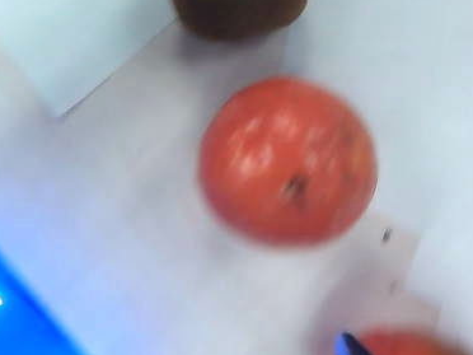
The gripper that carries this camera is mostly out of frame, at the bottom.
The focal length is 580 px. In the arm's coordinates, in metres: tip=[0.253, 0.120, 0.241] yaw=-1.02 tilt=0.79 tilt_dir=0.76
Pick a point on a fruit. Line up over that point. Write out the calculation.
Fruit: pixel (287, 164)
Going straight down, the gripper lands at: (234, 274)
Offset right in the picture ~ 0.029 m
Offset up in the picture ~ 0.047 m
Picture right, in the arm's axes = (cos(yaw), sin(yaw)) = (cos(-1.02), sin(-1.02)) = (0.523, -0.852)
Picture up, in the arm's axes = (-sin(yaw), cos(yaw)) = (0.852, 0.523)
Move = offset right * picture right + offset up * picture up = 0.029 * (0.523, -0.852) + 0.047 * (0.852, 0.523) = (0.055, 0.000) m
New position = tip + move = (0.253, 0.120) + (0.055, 0.000) = (0.308, 0.120) m
Length of the move = sqrt(0.055**2 + 0.000**2) = 0.055 m
Already lined up (within 0.02 m)? 0.055 >= 0.02, so no
